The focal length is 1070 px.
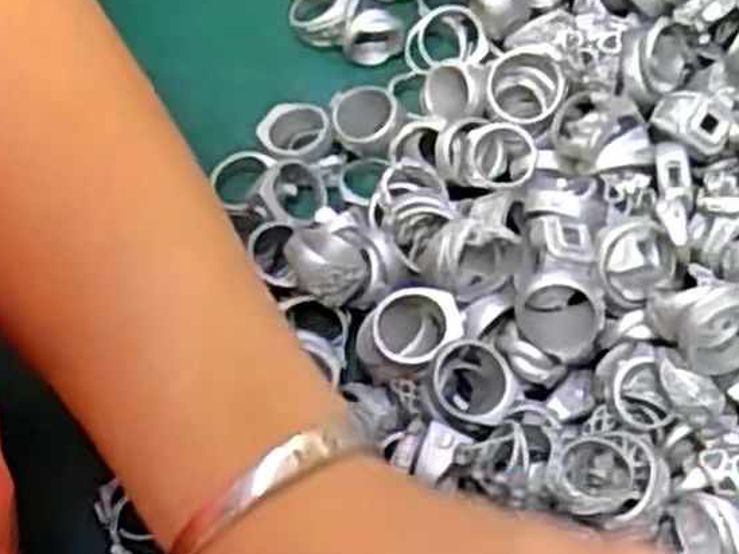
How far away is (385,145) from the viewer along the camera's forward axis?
1.192 feet

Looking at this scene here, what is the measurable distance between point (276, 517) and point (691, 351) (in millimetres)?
138

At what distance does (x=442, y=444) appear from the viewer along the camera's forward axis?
0.955 ft

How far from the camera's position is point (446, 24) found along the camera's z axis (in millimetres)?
394

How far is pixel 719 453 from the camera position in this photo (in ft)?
0.943

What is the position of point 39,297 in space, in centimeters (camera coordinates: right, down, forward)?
(-7.5, 0.5, 24.6)

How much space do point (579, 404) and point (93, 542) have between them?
150 millimetres

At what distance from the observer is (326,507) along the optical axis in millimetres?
223

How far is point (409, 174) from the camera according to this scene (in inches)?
13.82

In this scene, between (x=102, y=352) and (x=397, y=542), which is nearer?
(x=397, y=542)

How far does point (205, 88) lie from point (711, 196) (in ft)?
0.616

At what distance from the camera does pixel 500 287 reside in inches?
12.66

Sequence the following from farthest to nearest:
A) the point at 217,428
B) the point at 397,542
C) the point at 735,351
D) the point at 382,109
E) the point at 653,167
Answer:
the point at 382,109, the point at 653,167, the point at 735,351, the point at 217,428, the point at 397,542

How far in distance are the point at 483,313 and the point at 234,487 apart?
115mm

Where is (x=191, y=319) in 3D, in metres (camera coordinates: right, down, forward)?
(-0.041, 0.010, 0.251)

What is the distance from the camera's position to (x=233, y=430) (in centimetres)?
23.7

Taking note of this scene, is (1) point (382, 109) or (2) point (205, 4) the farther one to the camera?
(2) point (205, 4)

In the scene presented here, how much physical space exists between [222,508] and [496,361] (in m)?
0.109

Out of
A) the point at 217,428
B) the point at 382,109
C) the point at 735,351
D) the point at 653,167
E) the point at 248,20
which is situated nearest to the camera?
the point at 217,428

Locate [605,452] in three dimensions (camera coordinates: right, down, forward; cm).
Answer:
(6.7, 5.0, 29.8)

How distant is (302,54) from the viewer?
15.74 inches

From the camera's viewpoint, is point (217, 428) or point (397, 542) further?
point (217, 428)
